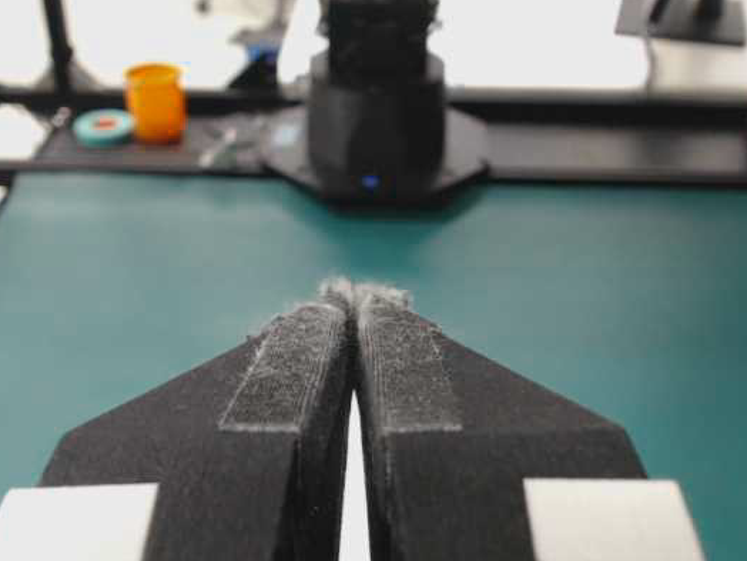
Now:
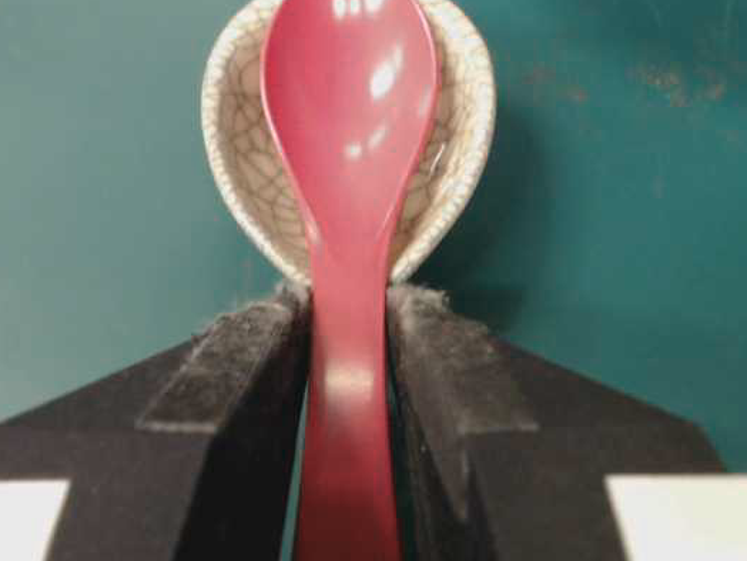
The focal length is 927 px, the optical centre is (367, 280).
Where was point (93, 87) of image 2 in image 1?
out of view
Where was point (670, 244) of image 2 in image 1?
out of view
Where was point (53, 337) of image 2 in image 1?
out of view
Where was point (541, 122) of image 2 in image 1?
out of view
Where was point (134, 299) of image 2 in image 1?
out of view
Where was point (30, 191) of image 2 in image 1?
out of view
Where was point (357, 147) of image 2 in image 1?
out of view
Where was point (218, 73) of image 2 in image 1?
out of view
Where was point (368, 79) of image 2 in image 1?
out of view
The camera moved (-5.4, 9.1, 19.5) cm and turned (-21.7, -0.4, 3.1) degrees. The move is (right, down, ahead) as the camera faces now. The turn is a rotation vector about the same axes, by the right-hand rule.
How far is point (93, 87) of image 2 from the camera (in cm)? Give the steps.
In image 1: out of view, so can't triangulate
Estimated depth ~ 24.3 cm
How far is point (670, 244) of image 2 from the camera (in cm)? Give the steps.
In image 1: out of view, so can't triangulate
Estimated depth ~ 20.7 cm
